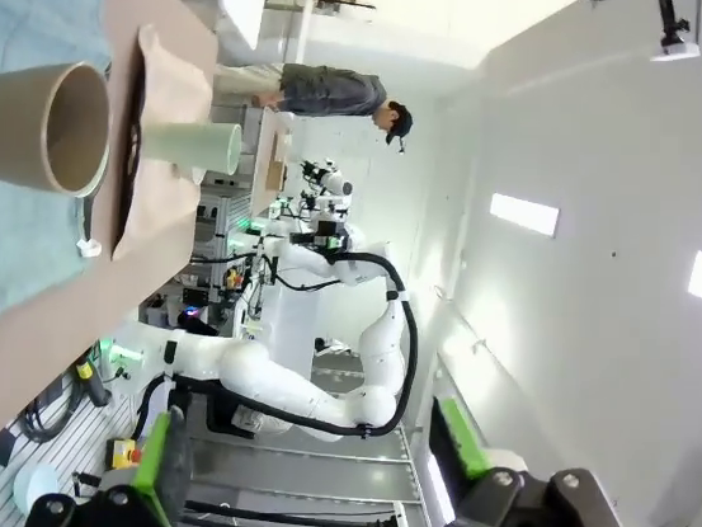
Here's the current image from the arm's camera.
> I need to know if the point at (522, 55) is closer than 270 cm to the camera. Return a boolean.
false
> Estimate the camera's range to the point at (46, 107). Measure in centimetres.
21.1
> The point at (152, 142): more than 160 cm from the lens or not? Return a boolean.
false
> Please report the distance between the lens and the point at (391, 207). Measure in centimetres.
562.1
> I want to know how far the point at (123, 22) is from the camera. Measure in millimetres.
543
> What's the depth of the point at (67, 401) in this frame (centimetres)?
79.9
